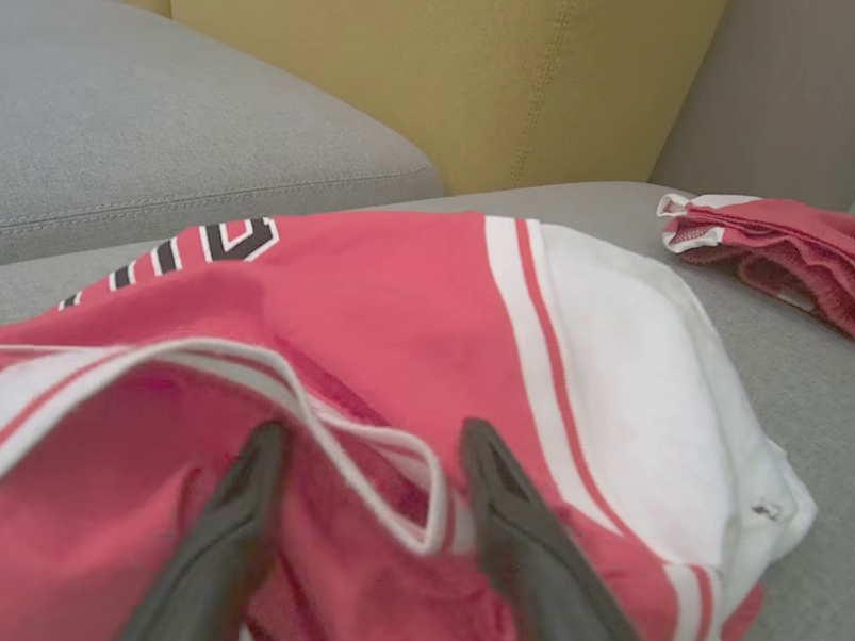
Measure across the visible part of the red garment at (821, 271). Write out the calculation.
True span ≈ 5.5 cm
Endpoints: (807, 310), (844, 213)
Span in pixels = sqrt((844 - 807)^2 + (310 - 213)^2) = 104 px
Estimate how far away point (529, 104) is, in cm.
53.1
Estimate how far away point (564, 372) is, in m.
0.13
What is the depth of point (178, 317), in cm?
14.3
